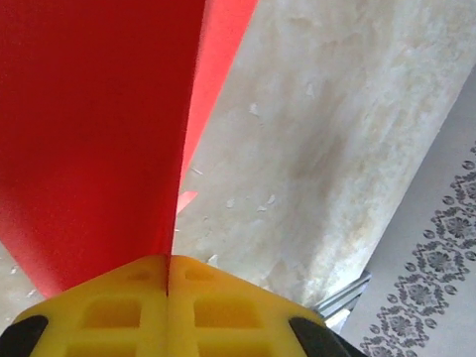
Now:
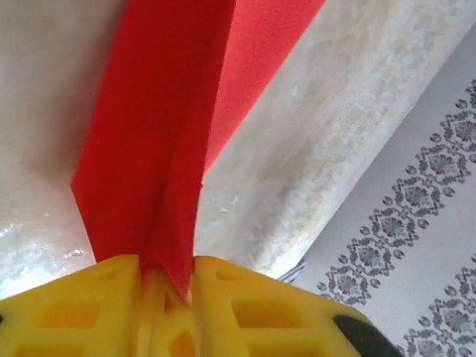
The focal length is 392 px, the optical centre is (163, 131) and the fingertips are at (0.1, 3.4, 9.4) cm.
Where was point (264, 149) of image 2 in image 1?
[291, 147]
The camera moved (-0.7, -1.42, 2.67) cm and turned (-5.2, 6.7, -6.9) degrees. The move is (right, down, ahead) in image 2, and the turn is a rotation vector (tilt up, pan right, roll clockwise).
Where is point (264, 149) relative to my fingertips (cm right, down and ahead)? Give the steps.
In image 1: (291, 147)
Lens distortion: small
With the camera's turn undone = (291, 147) rotated by (5.2, -6.7, 6.9) degrees = (241, 124)
Shift in y = 124 − 149 = -25 px
Pixels from centre = 124 − 131 = -7 px
Depth = (focal length × move down − pixels from centre × move ahead) / shift = (392 × (-1.42) − (-7) × 2.67) / (-25) = (-556.64 − (-18.69)) / (-25) = -537.95 / (-25) = 21.5 cm
Right of the camera = (x − centre x) × depth / focal length = (264 − 163) × 21.5 / 392 = 5.5 cm
Down from the camera = (y − centre y) × depth / focal length = (149 − 131) × 21.5 / 392 = 1.0 cm
Offset = (right, down, depth) − fingertips = (5.5, 1.0, 21.5) − (0.1, 3.4, 9.4) = (5.4, -2.4, 12.1) cm
Would closing now pinch that exact spot? no
